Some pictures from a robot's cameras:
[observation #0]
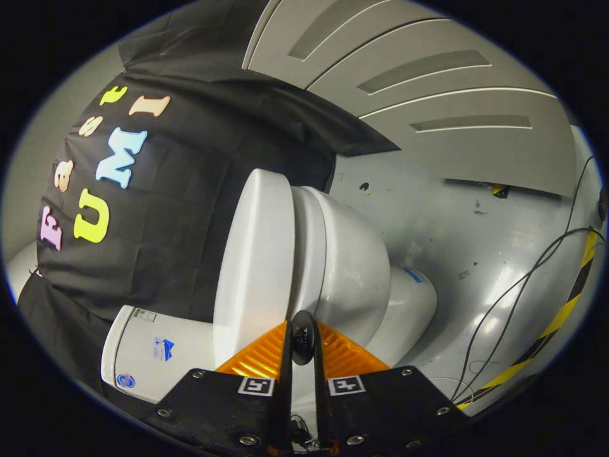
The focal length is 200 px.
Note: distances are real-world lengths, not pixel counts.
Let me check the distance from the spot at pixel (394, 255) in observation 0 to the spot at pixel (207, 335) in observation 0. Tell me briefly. Roughly 0.634m.
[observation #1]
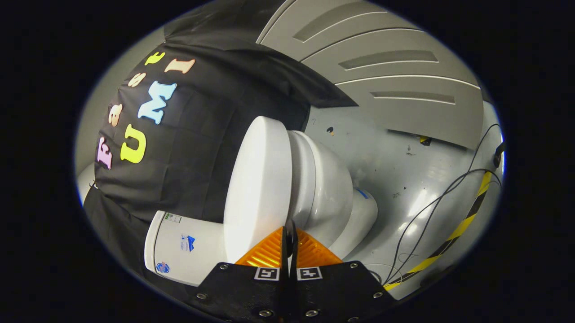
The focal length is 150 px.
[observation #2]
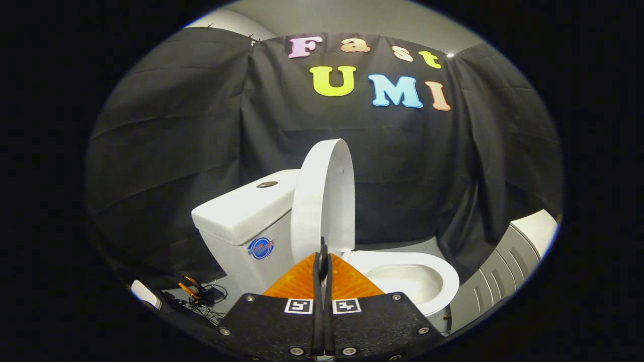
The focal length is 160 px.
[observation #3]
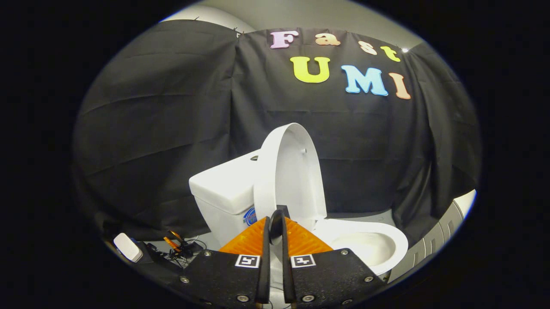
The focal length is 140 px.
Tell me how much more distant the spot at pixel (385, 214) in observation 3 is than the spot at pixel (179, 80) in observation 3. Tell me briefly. About 0.319m.
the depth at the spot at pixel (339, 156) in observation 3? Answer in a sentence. I'd estimate 0.991m.
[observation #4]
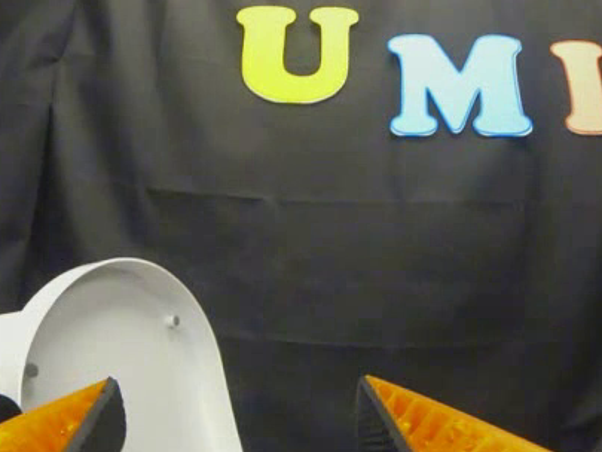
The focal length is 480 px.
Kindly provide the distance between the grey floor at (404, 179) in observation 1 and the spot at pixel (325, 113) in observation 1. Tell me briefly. Close to 0.767m.
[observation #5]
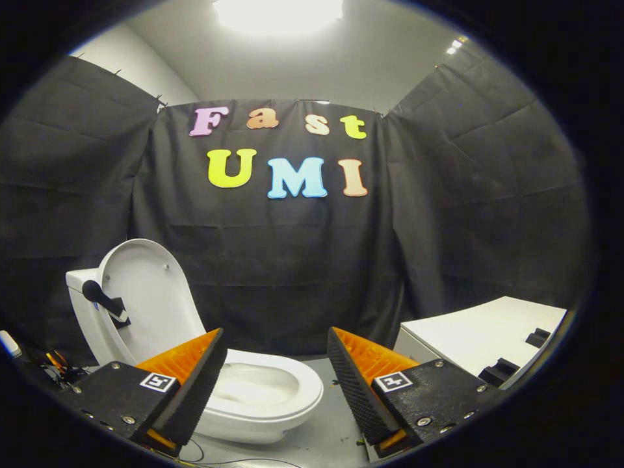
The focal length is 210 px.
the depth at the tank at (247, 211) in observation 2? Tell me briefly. Estimated at 0.223m.
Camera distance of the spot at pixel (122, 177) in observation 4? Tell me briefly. Close to 1.164m.
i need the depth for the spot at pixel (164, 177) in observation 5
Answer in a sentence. Its depth is about 1.022m.
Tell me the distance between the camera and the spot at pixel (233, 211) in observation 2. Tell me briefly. Estimated at 0.220m.
